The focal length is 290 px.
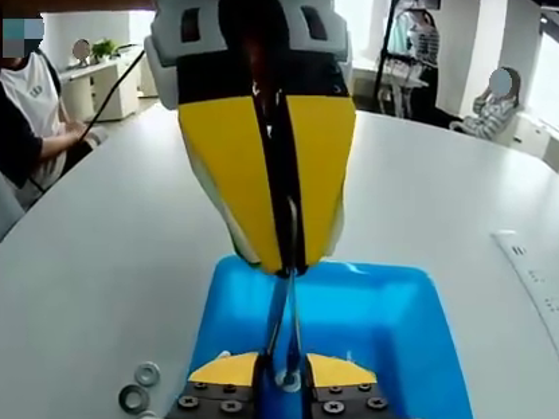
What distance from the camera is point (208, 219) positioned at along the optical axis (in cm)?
25.9

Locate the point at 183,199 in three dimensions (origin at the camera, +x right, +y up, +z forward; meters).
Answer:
(-0.100, 0.011, 0.284)

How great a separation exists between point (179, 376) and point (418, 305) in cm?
14.5

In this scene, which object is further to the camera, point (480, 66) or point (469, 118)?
point (480, 66)

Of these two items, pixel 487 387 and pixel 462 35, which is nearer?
pixel 487 387

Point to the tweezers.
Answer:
[294,333]

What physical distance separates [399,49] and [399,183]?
1.551 m

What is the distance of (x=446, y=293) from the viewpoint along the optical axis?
0.199 meters

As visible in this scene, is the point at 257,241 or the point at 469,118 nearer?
the point at 257,241

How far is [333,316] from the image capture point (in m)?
0.165

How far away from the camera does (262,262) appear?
0.066 meters

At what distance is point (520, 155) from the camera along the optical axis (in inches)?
24.04

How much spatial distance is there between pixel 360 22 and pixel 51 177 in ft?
12.635

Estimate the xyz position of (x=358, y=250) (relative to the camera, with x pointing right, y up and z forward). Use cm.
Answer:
(6.8, -3.5, 23.8)

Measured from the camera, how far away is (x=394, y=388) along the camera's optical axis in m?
0.131

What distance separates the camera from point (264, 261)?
6.6 centimetres

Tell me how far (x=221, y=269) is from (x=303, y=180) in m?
0.090

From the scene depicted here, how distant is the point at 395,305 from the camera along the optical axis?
15.7cm
